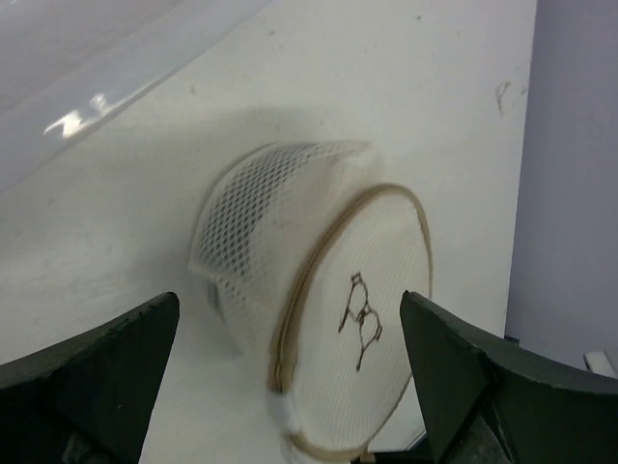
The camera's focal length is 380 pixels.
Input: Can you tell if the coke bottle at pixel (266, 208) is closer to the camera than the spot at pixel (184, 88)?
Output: no coke bottle in view
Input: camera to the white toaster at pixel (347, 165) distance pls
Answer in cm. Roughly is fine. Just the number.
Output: white toaster not found
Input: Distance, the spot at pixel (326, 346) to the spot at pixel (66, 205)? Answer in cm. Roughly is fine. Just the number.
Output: 16
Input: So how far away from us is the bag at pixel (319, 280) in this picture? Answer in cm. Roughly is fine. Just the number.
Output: 17
